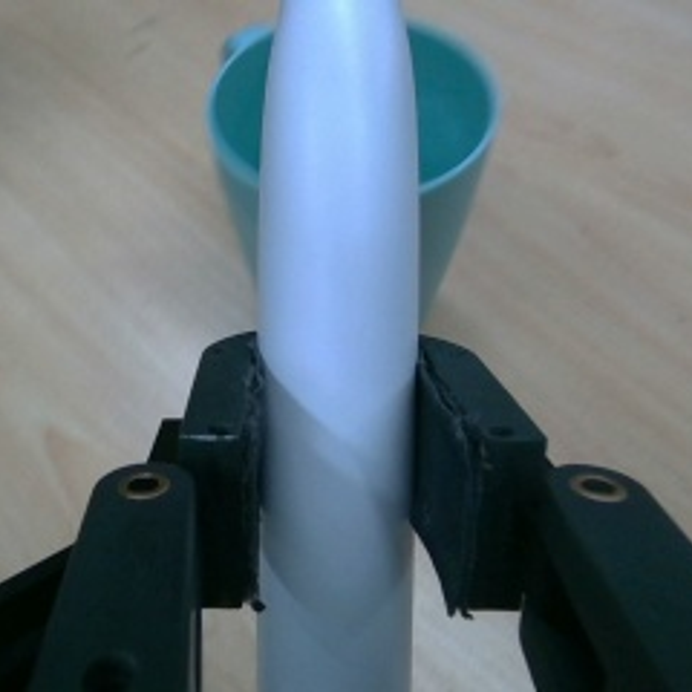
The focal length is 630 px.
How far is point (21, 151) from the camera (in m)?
0.334
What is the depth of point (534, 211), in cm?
28.5
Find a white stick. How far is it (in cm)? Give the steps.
Location: (338, 139)
Edge pixels: (260, 345), (416, 345)
Size in pixels = 416 - 260 = 156 px
Actual size: about 2.2 cm
Depth = focal length * actual size / size in pixels = 630 * 2.2 / 156 = 8.9 cm
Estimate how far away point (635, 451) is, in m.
0.224
